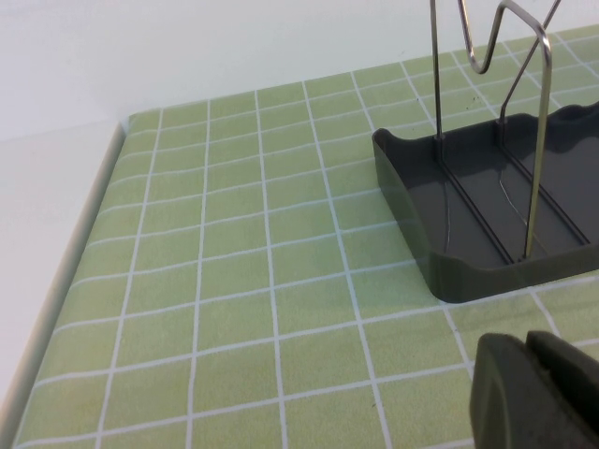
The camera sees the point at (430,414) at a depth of 0.26 m.
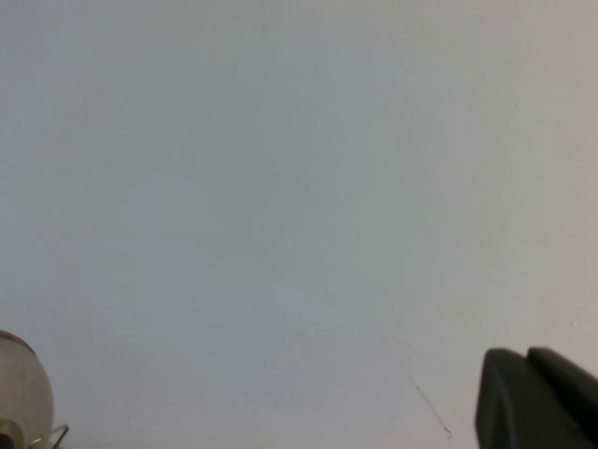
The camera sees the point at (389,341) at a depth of 0.56 m.
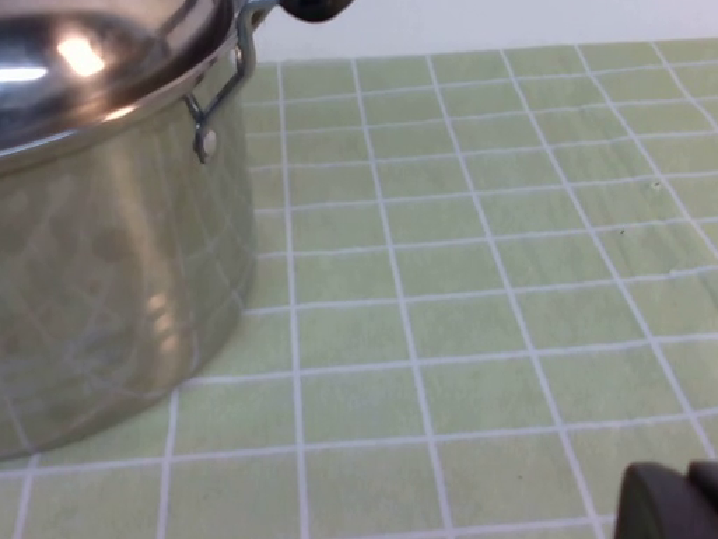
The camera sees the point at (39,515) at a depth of 0.27 m.
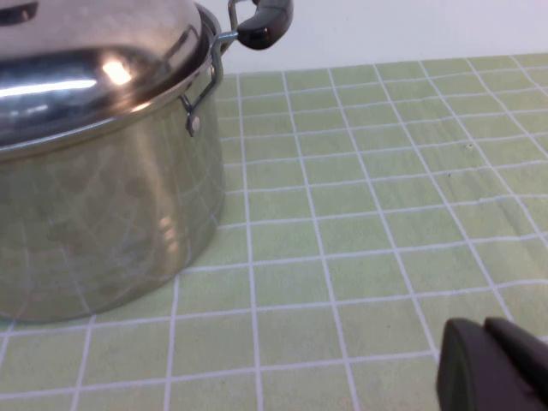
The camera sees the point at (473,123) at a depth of 0.44 m.
